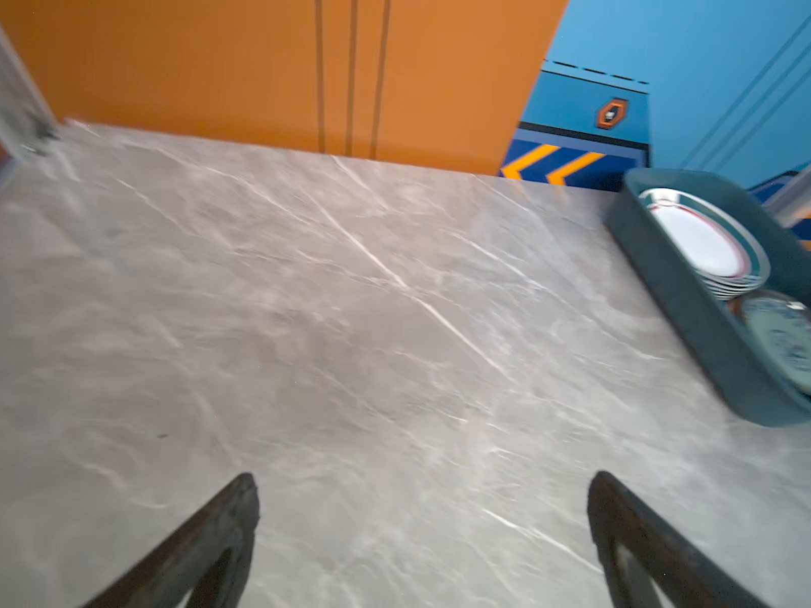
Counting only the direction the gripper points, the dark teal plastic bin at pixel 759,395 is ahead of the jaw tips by 0.205 m.
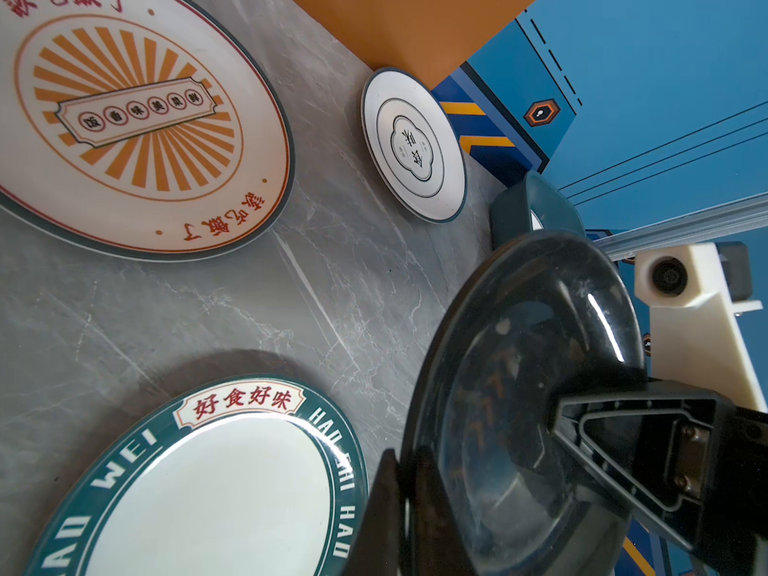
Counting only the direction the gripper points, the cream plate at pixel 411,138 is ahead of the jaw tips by 0.369 m.
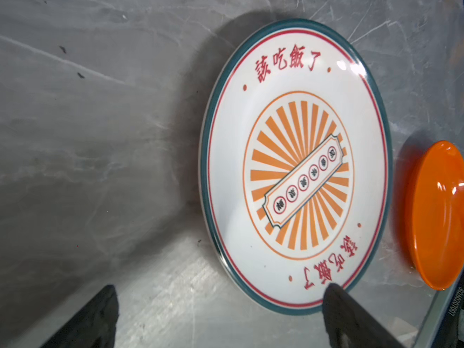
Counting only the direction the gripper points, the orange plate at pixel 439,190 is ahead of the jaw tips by 0.174 m.
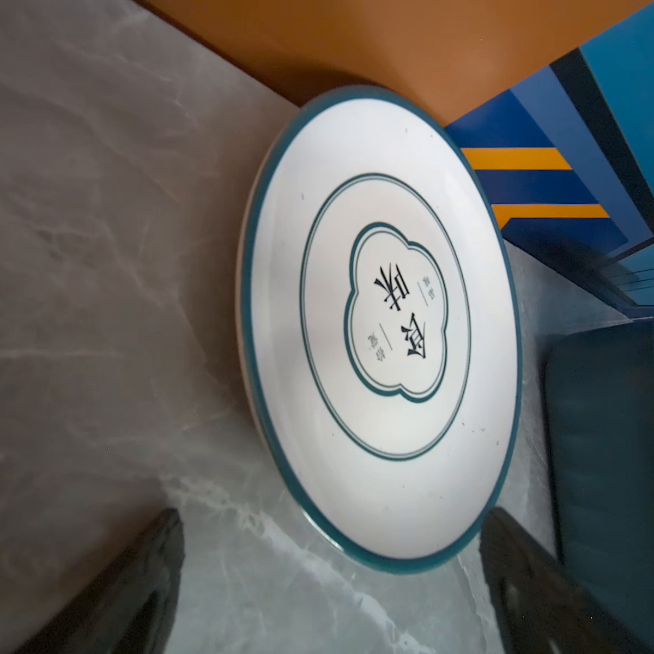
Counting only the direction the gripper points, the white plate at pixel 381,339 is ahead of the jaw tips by 0.072 m.
